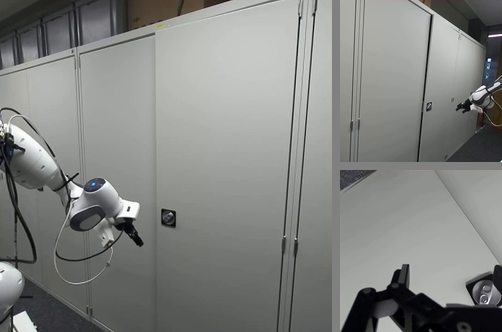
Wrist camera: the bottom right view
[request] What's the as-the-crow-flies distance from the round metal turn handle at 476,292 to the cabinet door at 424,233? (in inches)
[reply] 11.8 in
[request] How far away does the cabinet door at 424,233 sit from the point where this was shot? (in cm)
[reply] 62.6 cm
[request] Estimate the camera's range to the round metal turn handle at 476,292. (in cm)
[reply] 44.6 cm
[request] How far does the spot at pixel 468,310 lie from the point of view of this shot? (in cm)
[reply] 8.5 cm
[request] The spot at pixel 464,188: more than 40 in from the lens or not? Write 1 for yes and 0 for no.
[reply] 0
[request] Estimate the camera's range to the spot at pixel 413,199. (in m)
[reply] 0.748 m
